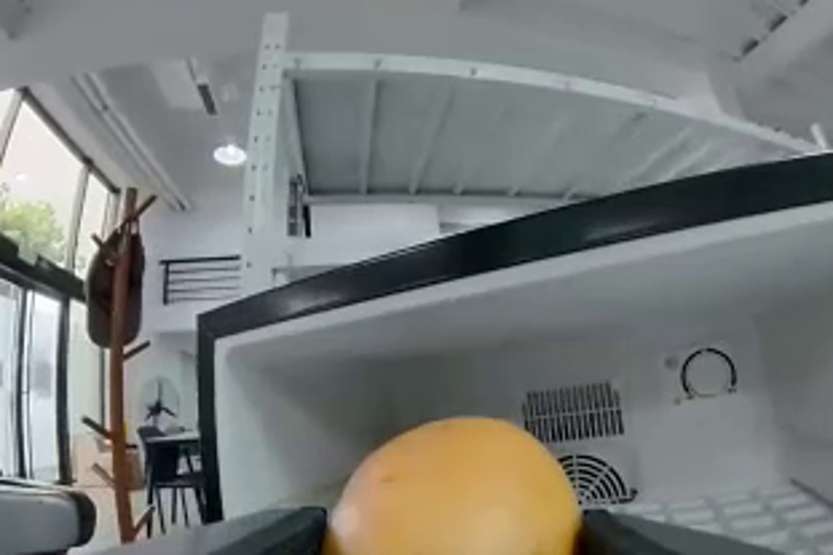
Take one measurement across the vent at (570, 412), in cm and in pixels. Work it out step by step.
Real span ~ 8.6 cm
Edges: (522, 418), (618, 408)
Apparent span = sqrt((618 - 522)**2 + (418 - 408)**2) = 97 px
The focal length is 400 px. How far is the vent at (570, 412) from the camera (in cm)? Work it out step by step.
Distance from the camera = focal length * real span / apparent span = 400 * 8.6 / 97 = 35.5 cm
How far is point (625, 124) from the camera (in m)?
1.035
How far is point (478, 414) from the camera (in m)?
0.380
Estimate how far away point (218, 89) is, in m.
3.945
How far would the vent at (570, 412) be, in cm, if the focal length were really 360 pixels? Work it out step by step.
Distance from the camera = focal length * real span / apparent span = 360 * 8.6 / 97 = 31.9 cm
